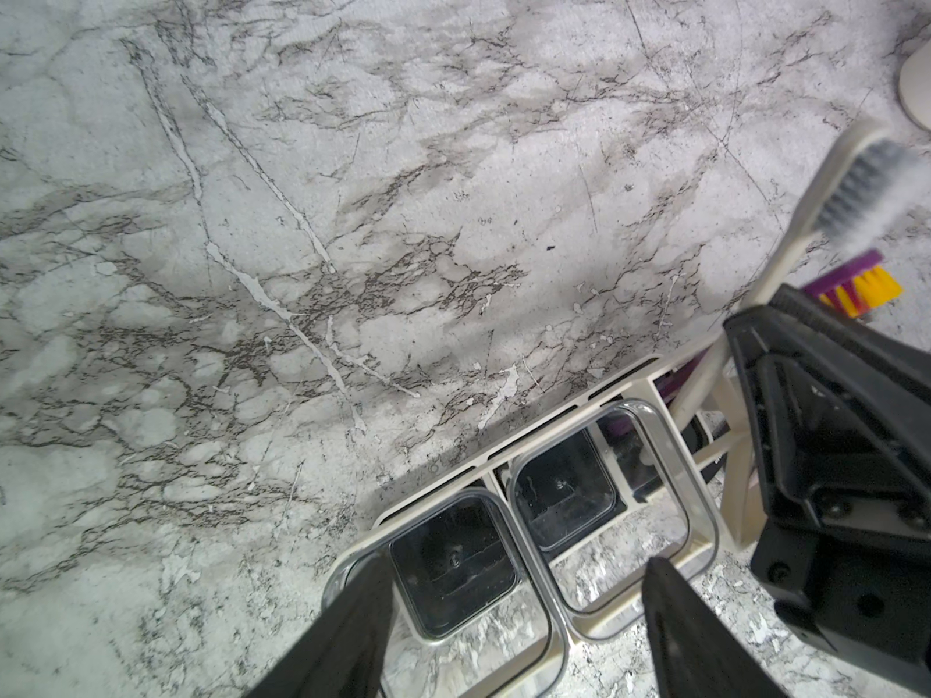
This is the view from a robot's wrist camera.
(1) How should the jaws travel relative to themselves to get to the toothbrush located at column 869, row 202? Answer in cm. Return JSON. Use signs: + is left and down and forward.
Solution: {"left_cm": -8.2, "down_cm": -7.7, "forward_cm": 3.3}
